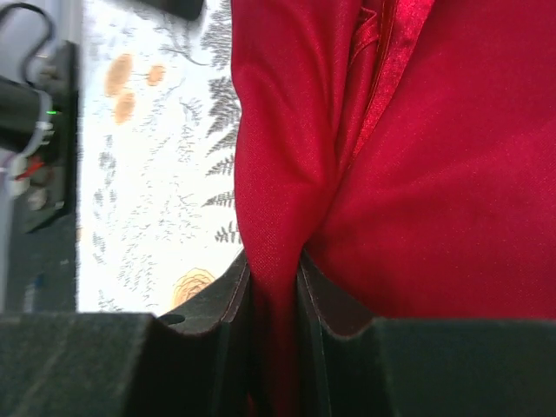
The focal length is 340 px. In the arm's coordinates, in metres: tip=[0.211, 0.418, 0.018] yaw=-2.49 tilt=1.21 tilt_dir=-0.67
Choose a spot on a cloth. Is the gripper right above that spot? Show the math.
Cloth: at (396, 151)
Where the gripper would land: (283, 258)
Gap right in the image ≈ 0.054 m
Gap up in the image ≈ 0.037 m
Image right, in the arm's axes = (cos(yaw), sin(yaw)) = (cos(-2.49), sin(-2.49)) = (-0.795, -0.606)
Image up, in the arm's axes = (-sin(yaw), cos(yaw)) = (0.606, -0.795)
Move = gap right · image right + gap up · image up = 0.054 · (-0.795, -0.606) + 0.037 · (0.606, -0.795) = (-0.021, -0.062) m
New position = tip + move = (0.211, 0.418) + (-0.021, -0.062) = (0.190, 0.356) m
Distance to move = √((-0.021)² + (-0.062)²) = 0.065 m
Lined up (within 0.02 m)? 0.065 ≥ 0.02, so no
